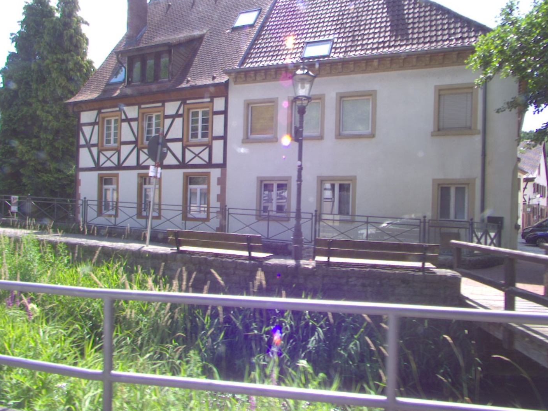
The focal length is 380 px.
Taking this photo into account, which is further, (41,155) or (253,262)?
(41,155)

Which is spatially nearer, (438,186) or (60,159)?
(438,186)

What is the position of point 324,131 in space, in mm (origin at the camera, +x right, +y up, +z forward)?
(1813, 2558, 13677)

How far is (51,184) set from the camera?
63.6ft

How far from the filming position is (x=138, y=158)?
16.7 metres

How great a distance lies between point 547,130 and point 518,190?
4.98 metres

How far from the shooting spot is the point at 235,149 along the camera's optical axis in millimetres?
14937

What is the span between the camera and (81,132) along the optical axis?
59.6ft

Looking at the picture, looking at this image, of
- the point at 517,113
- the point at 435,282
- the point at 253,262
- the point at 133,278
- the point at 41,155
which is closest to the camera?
the point at 435,282

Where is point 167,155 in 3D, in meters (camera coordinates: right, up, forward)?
(-2.46, 1.11, 8.87)

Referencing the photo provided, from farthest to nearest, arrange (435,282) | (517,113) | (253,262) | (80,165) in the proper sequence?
(80,165)
(517,113)
(253,262)
(435,282)

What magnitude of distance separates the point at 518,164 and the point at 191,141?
11.8 meters

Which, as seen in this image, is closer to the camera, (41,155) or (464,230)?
(464,230)

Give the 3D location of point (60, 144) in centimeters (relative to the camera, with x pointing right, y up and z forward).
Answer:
(-1082, 298, 1950)

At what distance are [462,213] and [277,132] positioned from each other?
6.90 metres

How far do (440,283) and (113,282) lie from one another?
5912mm

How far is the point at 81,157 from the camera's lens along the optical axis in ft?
59.4

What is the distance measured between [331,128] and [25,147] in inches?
611

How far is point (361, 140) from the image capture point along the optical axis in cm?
1325

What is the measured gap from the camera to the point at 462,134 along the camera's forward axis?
12.2 metres

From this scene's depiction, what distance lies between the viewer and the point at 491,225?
11436 mm

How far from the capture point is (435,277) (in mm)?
6153

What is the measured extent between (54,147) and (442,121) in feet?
59.8
